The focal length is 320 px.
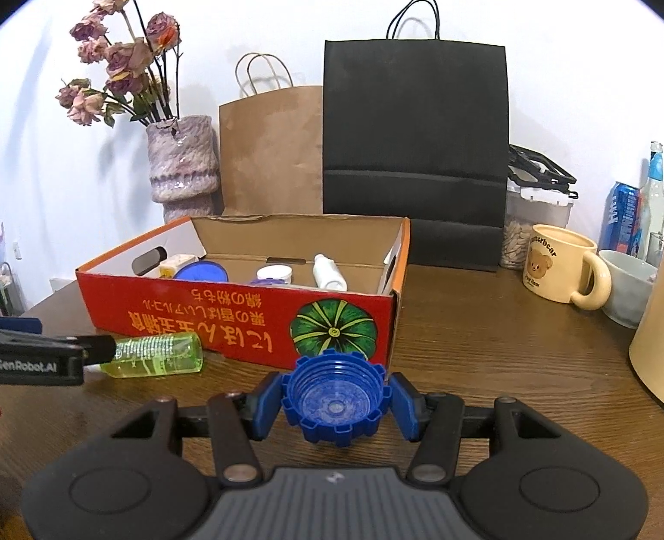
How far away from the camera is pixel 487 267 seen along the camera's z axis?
1.343 feet

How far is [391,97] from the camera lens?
0.379m

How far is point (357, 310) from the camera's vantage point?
0.196 m

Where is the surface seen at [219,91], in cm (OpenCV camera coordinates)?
(-21.8, -35.6, 53.4)

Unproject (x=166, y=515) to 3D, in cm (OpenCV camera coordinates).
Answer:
(-2.8, 4.0, 3.6)

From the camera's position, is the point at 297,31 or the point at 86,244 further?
the point at 86,244

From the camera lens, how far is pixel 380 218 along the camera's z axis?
396 millimetres

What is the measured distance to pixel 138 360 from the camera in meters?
0.208

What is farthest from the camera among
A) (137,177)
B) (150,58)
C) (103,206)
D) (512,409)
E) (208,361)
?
(103,206)

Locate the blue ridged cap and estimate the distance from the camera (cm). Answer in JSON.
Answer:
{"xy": [334, 402], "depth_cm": 13.3}

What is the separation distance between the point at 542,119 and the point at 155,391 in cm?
63.5

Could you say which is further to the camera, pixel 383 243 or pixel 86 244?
pixel 86 244

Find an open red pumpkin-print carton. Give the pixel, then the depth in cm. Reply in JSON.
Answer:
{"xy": [232, 320], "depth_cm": 22.4}

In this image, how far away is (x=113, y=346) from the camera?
0.567ft

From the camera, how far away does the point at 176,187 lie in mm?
491

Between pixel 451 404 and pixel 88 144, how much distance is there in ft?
3.305

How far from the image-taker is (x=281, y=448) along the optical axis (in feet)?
0.538

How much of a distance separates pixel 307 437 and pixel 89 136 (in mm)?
964

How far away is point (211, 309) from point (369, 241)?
241 mm
